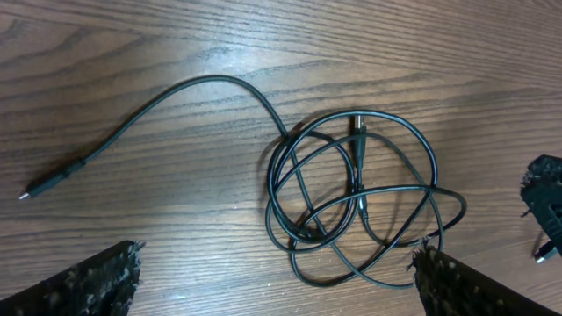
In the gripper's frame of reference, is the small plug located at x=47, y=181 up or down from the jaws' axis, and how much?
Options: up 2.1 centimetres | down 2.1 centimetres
down 2.1 centimetres
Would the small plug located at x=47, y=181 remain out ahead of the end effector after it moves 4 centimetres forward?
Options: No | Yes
Yes
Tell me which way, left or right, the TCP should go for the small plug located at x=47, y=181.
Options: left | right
left
